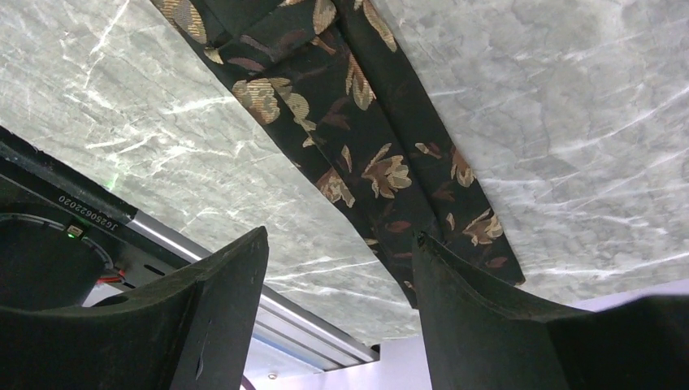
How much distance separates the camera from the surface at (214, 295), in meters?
Approximately 0.091 m
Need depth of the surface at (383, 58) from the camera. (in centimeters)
Approximately 13.1 cm
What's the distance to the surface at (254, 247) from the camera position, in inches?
Approximately 5.0 in
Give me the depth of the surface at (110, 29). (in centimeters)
Approximately 13.5 cm
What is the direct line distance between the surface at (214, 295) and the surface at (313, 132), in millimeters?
Approximately 80 mm
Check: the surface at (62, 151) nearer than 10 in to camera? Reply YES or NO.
YES
